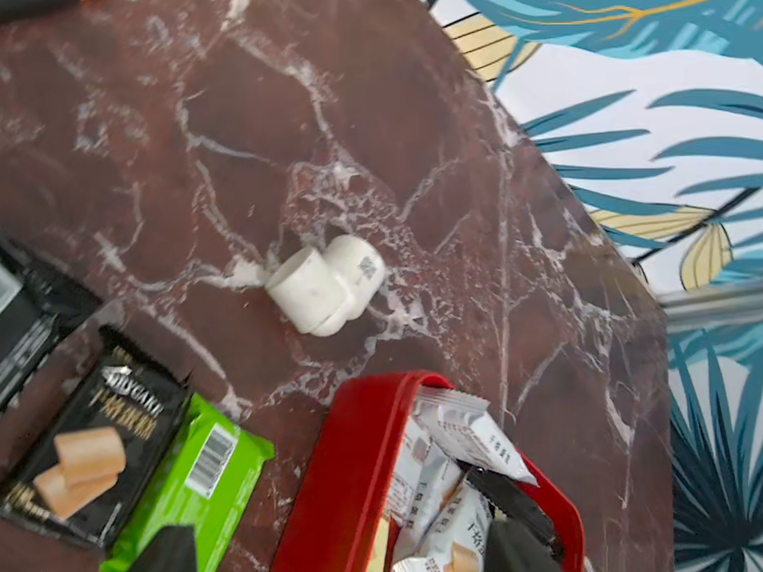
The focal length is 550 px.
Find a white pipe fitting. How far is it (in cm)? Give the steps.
Position in the image: (326, 284)
Opposite edges: (286, 315), (375, 249)
Size in pixels = √((375 − 286)² + (315 − 249)²) = 111 px
Real size ≈ 6.3 cm
Depth = focal length × real size ÷ size in pixels = 550 × 6.3 ÷ 111 = 31.2 cm
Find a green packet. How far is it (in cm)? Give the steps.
Position in the image: (201, 490)
Opposite edges: (148, 488), (232, 534)
Size in pixels = √((232 − 148)² + (534 − 488)²) = 96 px
Real size ≈ 4.3 cm
Depth = focal length × real size ÷ size in pixels = 550 × 4.3 ÷ 96 = 24.6 cm
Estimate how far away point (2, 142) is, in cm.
23.4
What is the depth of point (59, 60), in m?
0.258
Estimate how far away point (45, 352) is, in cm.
21.6
